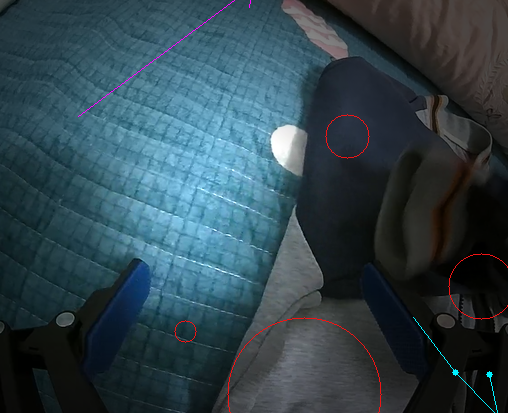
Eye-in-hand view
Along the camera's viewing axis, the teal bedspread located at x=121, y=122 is 13.8 centimetres out.
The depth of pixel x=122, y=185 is 12.7 centimetres.
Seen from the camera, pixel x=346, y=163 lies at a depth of 16.0 centimetres.
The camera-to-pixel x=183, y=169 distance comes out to 14.2 centimetres.
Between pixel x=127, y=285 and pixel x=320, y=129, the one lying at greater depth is pixel x=320, y=129.
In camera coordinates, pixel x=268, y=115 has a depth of 17.8 centimetres.
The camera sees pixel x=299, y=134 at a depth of 18.2 centimetres.
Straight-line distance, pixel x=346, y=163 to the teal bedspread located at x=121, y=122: 13.5 centimetres.
